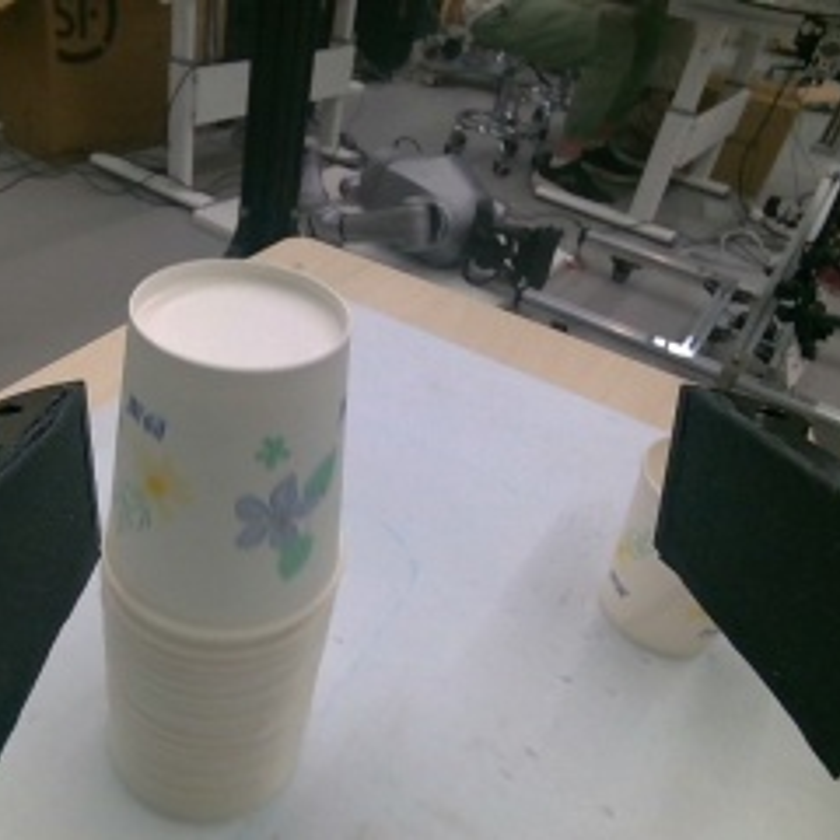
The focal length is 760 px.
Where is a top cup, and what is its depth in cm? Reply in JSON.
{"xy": [225, 498], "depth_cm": 18.3}
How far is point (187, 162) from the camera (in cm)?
220.1
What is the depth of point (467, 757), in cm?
29.2
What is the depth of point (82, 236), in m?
2.005
